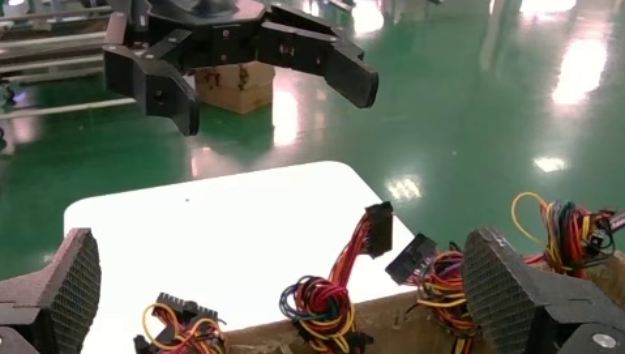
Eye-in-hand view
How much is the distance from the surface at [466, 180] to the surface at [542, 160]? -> approximately 0.39 m
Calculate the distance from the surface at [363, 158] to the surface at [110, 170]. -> approximately 1.04 m
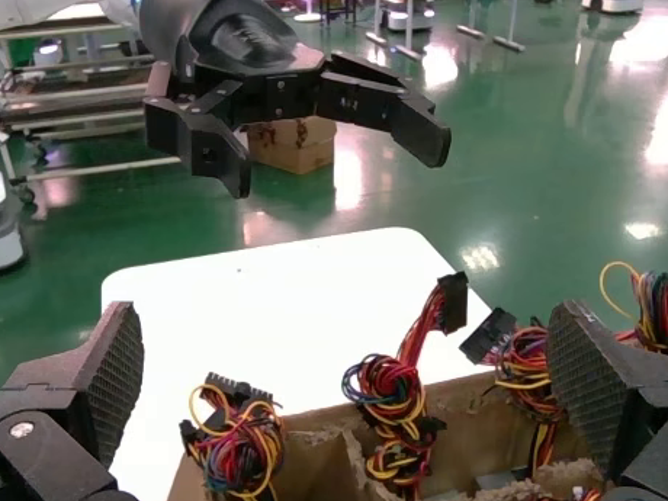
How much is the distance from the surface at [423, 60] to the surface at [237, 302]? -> approximately 3.69 m
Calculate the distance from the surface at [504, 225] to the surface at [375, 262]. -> approximately 1.44 m
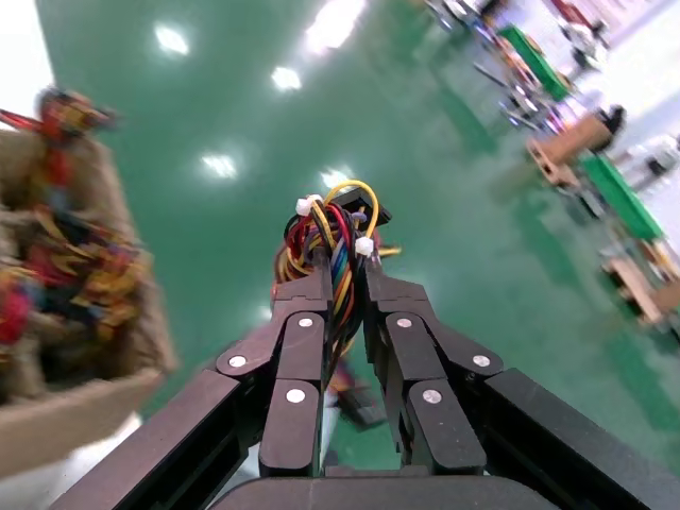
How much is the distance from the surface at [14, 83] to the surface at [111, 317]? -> approximately 0.60 m
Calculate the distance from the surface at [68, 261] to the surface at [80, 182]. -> approximately 0.11 m
